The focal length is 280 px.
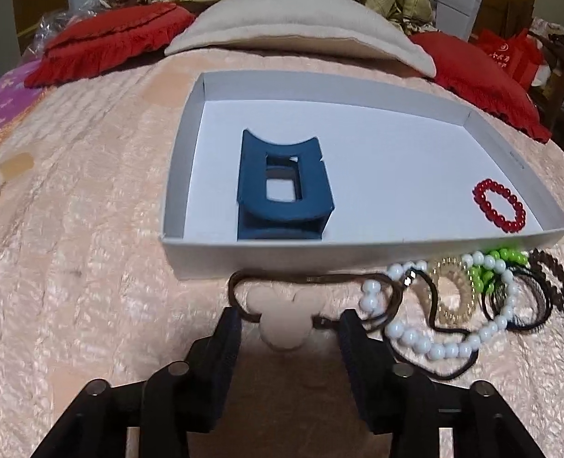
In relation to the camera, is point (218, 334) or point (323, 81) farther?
point (323, 81)

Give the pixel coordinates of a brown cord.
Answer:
[281, 312]

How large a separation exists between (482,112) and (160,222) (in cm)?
54.0

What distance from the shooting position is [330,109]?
26.4 centimetres

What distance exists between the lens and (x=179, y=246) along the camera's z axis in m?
0.11

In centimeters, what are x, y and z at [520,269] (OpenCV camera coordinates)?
(17.1, 2.5, 14.9)

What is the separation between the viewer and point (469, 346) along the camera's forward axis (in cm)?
11.7

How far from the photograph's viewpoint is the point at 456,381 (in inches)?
4.30

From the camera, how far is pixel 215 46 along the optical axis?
0.36 meters

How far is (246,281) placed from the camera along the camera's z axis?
138mm

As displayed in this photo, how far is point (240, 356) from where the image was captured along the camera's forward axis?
0.11 meters

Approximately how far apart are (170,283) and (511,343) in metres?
0.20

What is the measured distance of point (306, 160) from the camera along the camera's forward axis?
0.518ft

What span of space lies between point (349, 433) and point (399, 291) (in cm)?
7.5

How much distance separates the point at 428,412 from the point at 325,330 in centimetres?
7.3

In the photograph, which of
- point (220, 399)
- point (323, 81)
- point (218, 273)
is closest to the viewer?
point (220, 399)

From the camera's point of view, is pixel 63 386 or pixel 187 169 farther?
pixel 187 169

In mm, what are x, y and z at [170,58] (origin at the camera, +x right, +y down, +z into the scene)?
(-148, -230, 310)
